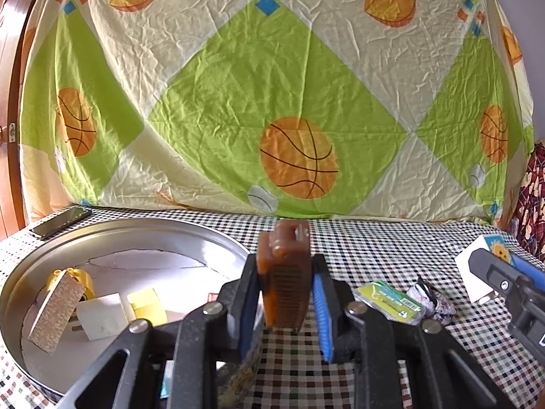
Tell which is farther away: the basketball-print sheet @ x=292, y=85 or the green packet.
basketball-print sheet
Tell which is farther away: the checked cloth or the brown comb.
checked cloth
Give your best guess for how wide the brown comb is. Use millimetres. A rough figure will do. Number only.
23
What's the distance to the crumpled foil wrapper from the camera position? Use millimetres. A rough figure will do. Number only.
225
